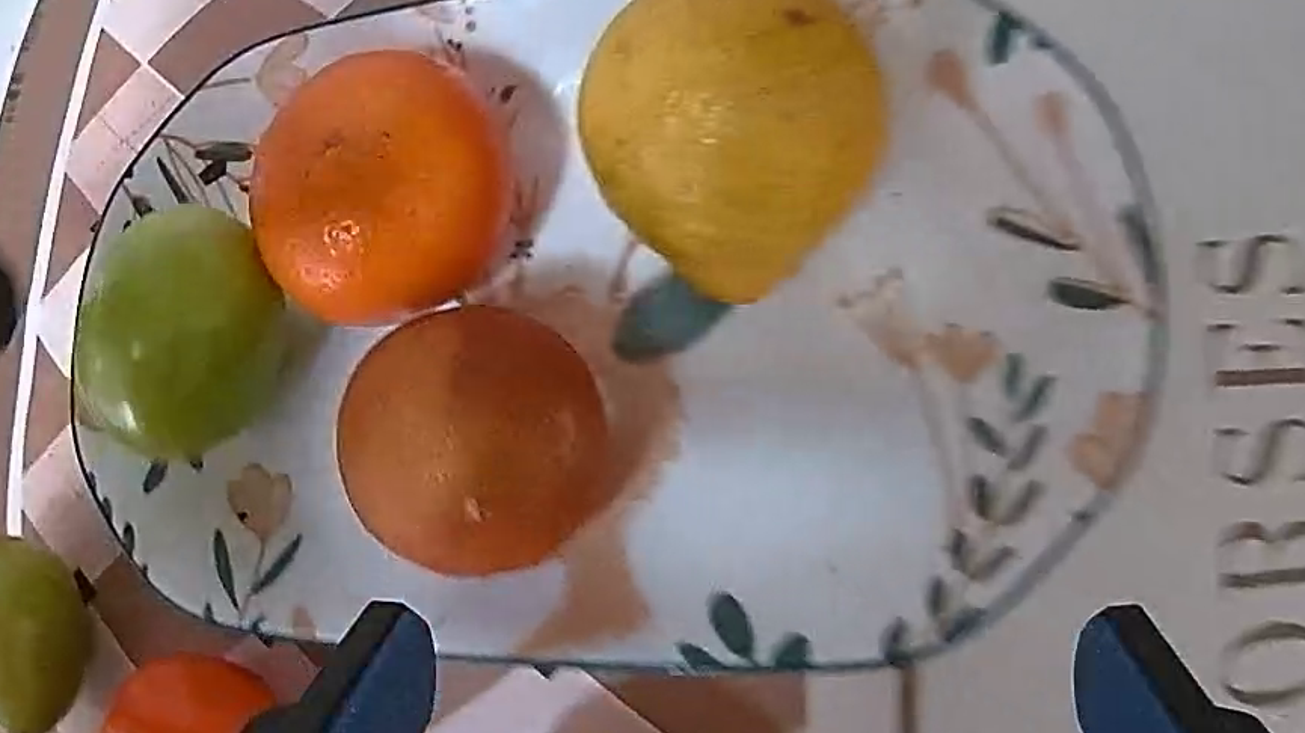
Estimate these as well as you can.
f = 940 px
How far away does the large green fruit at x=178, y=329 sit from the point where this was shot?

7.2 inches

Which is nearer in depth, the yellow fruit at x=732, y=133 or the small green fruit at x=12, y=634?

The yellow fruit

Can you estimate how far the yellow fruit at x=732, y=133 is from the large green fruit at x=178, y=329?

5.2 inches

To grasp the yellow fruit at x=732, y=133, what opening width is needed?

2.3 inches

